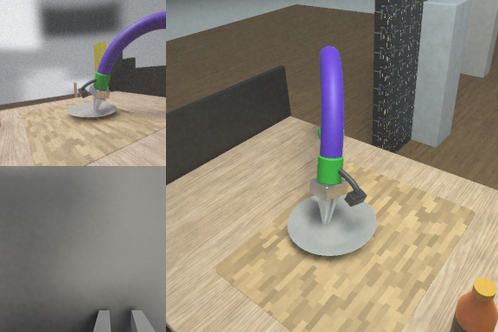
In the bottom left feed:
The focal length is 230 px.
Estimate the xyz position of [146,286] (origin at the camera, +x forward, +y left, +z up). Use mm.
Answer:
(103, -29, -17)

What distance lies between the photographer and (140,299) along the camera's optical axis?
105 millimetres

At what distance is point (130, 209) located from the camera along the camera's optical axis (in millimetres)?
90

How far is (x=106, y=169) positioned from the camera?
0.083 m

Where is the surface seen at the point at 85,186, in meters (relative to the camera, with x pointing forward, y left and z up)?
(0.083, -0.001, 0.023)

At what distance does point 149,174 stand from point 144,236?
0.025m

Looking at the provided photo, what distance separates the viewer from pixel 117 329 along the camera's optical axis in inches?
4.20

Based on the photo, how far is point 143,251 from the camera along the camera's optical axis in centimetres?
9.7

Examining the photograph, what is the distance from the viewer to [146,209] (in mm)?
92

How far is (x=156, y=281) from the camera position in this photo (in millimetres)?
104

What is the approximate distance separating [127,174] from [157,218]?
2.3cm

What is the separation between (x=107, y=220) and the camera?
89 millimetres

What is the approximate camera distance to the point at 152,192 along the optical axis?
9.0 centimetres

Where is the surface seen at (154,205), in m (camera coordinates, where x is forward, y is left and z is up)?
(0.092, -0.029, 0.018)
